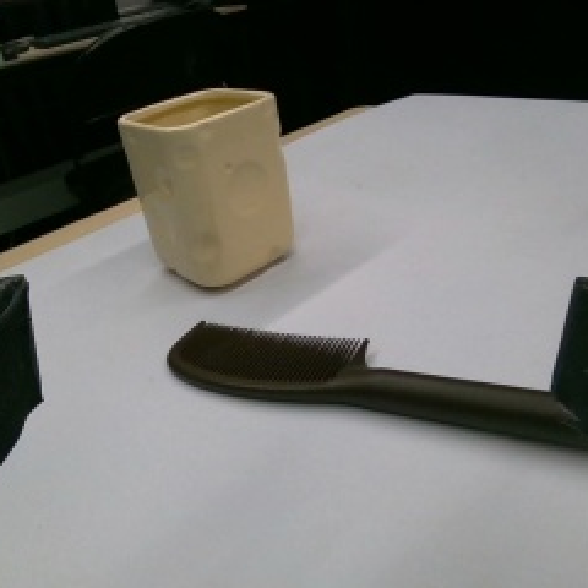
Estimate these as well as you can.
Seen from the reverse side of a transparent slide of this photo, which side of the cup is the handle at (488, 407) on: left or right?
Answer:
left
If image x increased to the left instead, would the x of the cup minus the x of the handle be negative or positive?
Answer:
positive
